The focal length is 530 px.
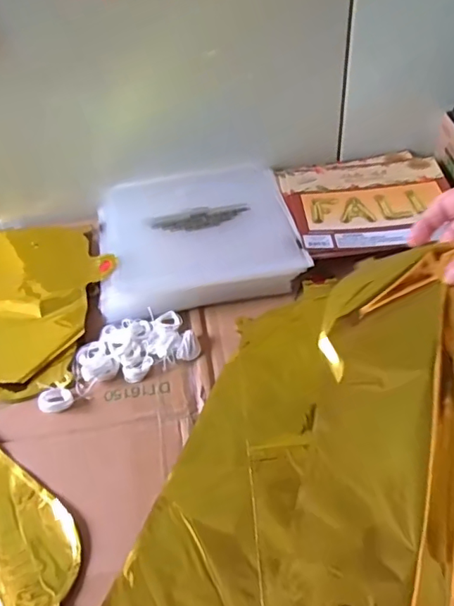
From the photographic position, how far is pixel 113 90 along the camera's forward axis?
27.84 inches

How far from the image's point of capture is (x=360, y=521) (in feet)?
1.076

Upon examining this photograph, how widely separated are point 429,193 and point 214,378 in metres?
0.363

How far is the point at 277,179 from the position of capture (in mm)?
699

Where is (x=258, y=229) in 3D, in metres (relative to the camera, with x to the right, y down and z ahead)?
(0.038, -0.085, 0.628)

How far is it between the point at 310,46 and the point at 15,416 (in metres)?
0.585

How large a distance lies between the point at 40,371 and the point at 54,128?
0.325 m

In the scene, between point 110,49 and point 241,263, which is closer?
point 241,263

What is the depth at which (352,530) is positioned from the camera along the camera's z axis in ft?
1.070

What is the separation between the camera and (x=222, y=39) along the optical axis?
713 mm

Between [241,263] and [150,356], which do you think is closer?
[150,356]

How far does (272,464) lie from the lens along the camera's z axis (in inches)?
17.52

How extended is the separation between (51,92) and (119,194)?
0.463 ft

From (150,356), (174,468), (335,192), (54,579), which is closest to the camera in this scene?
(54,579)

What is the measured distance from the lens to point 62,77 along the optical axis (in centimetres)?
67.8

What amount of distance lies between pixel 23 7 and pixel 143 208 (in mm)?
258

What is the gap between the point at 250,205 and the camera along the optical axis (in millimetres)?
664

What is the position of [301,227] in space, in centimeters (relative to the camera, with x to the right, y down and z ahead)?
(8.7, -8.7, 62.2)

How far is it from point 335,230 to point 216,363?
0.715 feet

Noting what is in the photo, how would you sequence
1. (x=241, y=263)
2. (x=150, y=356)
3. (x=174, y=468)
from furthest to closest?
(x=241, y=263), (x=150, y=356), (x=174, y=468)

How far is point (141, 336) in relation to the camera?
1.809ft

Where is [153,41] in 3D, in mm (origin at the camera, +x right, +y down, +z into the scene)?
(-94, -332, 705)
